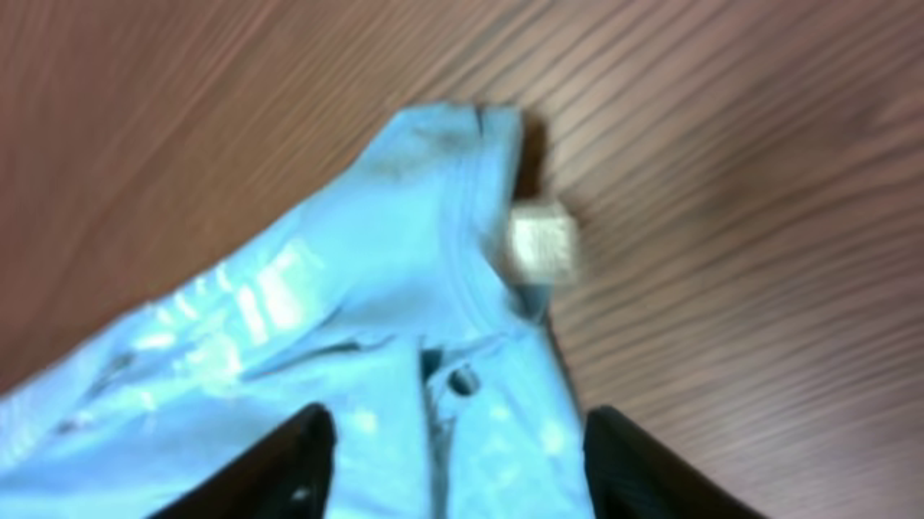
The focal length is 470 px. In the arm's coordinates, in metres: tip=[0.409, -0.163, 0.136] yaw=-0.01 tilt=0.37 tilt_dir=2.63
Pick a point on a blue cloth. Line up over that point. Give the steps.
Blue cloth: pixel (364, 289)
Spot straight below the gripper: (553, 264)
Error right in the image ≈ -0.093 m
Error up in the image ≈ -0.018 m
Image right, in the arm's axes = (cos(yaw), sin(yaw)) = (cos(-0.01), sin(-0.01)) = (1.000, -0.010)
Image up, in the arm's axes = (-sin(yaw), cos(yaw)) = (0.010, 1.000)
Move = error right * image right + error up * image up = -0.093 * (1.000, -0.010) + (-0.018) * (0.010, 1.000) = (-0.093, -0.017) m
Target = tip + move = (0.409, -0.163) + (-0.093, -0.017) = (0.316, -0.180) m
Length of the move = sqrt((-0.093)^2 + (-0.017)^2) = 0.095 m
Lined up before the move (within 0.02 m)? 0.095 >= 0.02, so no
